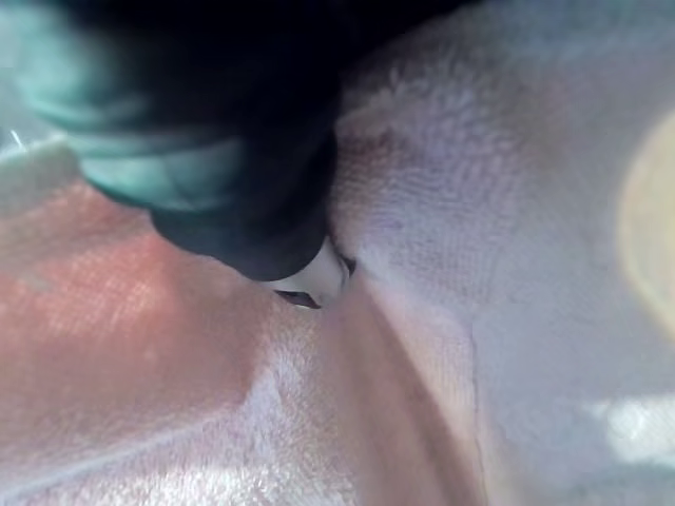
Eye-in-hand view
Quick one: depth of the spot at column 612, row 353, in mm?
99 millimetres.
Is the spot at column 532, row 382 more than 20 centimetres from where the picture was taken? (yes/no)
No.
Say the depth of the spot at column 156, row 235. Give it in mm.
94 millimetres.
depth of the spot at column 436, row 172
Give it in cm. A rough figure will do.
8 centimetres.
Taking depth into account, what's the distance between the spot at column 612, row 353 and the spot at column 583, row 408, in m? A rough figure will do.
0.02 metres.
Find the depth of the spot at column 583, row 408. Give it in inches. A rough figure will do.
4 inches.
